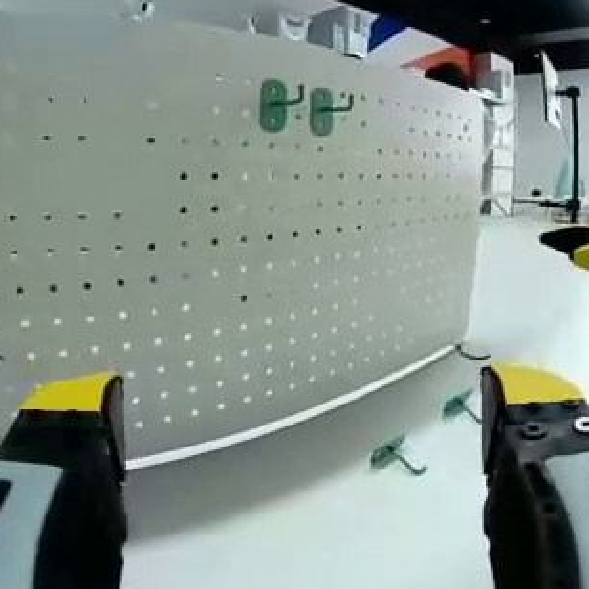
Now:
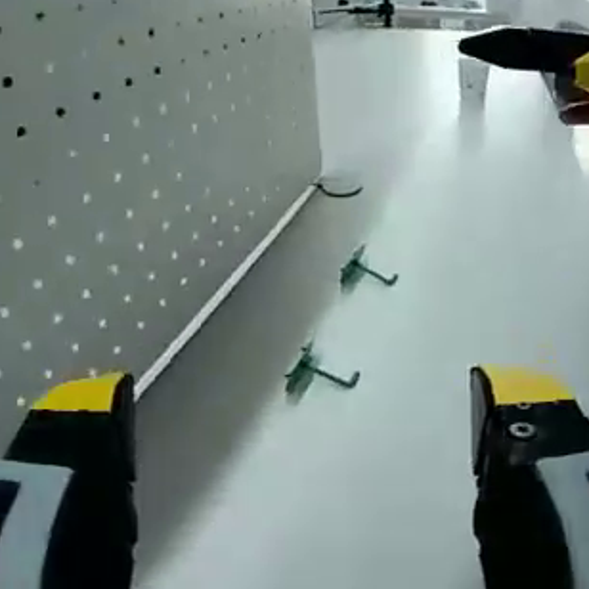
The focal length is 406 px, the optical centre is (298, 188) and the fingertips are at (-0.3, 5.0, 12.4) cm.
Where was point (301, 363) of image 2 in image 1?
[388, 447]
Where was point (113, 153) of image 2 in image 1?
[316, 272]
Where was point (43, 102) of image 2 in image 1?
[286, 226]
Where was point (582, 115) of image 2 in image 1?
out of view
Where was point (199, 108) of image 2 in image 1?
[381, 260]
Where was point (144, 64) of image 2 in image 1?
[351, 221]
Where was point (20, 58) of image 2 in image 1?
[279, 195]
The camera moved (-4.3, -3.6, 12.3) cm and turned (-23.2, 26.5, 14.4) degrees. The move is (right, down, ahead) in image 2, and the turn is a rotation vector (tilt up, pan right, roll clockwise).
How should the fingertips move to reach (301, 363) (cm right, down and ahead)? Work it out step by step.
In image 1: (388, 447)
Lens distortion: too large to triangulate
Depth ≈ 26.6 cm
Right of the camera ≈ 0.2 cm
Down from the camera ≈ 12.3 cm
From the fingertips = (right, down, depth) - fingertips = (0.2, 12.3, 26.6) - (-0.3, 5.0, 12.4) = (0.5, 7.3, 14.2) cm
Between the fingers? no
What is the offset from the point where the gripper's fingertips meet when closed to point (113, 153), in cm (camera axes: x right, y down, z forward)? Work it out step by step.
In image 1: (316, 272)
Lens distortion: too large to triangulate
Depth ≈ 22.1 cm
Right of the camera ≈ -10.9 cm
Down from the camera ≈ -2.0 cm
From the fingertips = (right, down, depth) - fingertips = (-10.9, -2.0, 22.1) - (-0.3, 5.0, 12.4) = (-10.6, -7.0, 9.7) cm
Between the fingers? no
